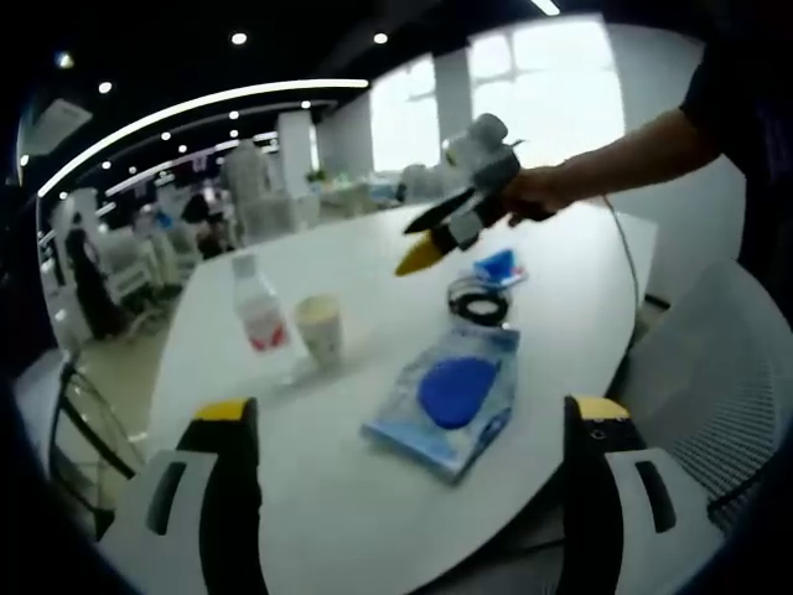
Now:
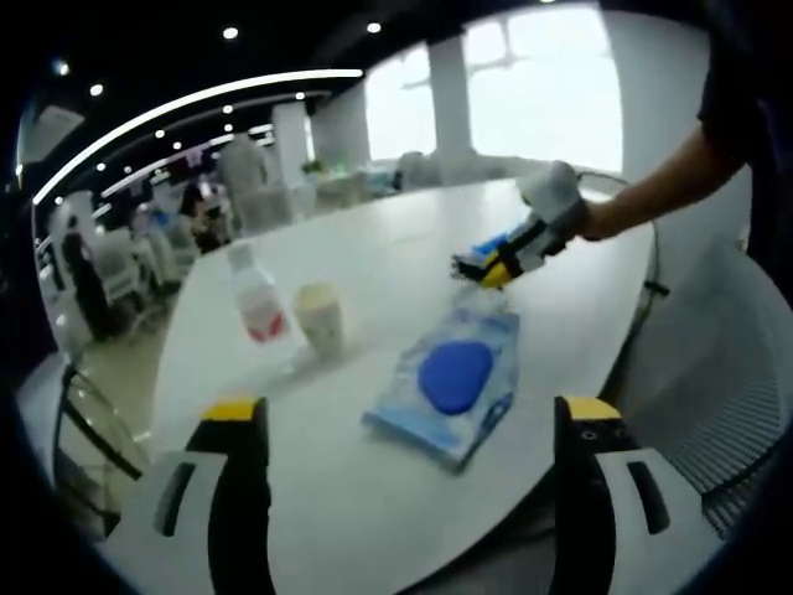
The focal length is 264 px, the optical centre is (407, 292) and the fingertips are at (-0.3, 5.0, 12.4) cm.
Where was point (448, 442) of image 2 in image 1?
[445, 456]
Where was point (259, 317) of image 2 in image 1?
[261, 328]
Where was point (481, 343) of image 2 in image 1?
[481, 359]
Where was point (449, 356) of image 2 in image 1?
[449, 371]
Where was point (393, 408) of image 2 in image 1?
[391, 421]
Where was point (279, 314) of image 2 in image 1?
[280, 325]
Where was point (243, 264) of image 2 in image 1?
[246, 274]
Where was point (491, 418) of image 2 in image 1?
[488, 433]
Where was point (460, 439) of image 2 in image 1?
[457, 453]
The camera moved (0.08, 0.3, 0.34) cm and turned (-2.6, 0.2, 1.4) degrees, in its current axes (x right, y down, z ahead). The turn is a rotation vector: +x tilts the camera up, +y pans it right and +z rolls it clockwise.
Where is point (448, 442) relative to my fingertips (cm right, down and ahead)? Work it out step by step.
Same point in image 1: (445, 456)
Lens distortion: too large to triangulate
Depth by eye ≈ 20.3 cm
Right of the camera ≈ 3.6 cm
Down from the camera ≈ 13.3 cm
Offset = (right, down, depth) - fingertips = (3.6, 13.3, 20.3) - (-0.3, 5.0, 12.4) = (3.9, 8.3, 7.9) cm
Is that point where the fingertips would close? no
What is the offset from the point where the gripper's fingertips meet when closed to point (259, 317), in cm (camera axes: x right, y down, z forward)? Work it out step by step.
Same point in image 1: (261, 328)
Lens distortion: too large to triangulate
Depth by eye ≈ 25.9 cm
Right of the camera ≈ -16.4 cm
Down from the camera ≈ 2.9 cm
Offset = (right, down, depth) - fingertips = (-16.4, 2.9, 25.9) - (-0.3, 5.0, 12.4) = (-16.1, -2.1, 13.5) cm
Is that point where the fingertips would close? no
